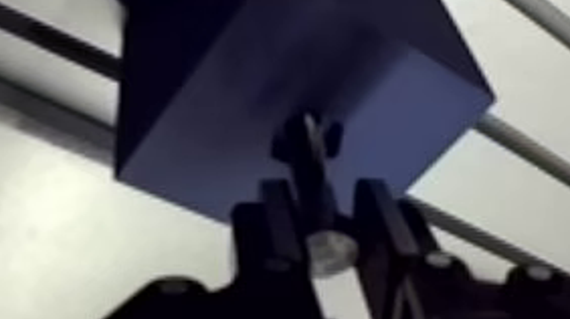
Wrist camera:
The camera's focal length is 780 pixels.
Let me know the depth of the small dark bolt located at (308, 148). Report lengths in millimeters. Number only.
189
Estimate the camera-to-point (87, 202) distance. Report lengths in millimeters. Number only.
288
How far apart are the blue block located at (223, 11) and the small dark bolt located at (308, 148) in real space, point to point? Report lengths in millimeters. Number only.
39
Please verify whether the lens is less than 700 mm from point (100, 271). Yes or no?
Yes
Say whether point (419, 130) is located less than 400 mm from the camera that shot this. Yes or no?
Yes
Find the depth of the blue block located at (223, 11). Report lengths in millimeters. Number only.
178
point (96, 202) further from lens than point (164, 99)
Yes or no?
Yes
